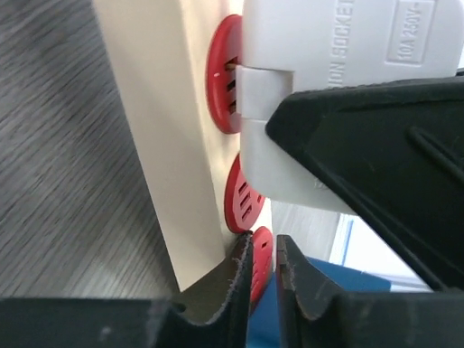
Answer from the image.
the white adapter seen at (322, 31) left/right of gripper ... right
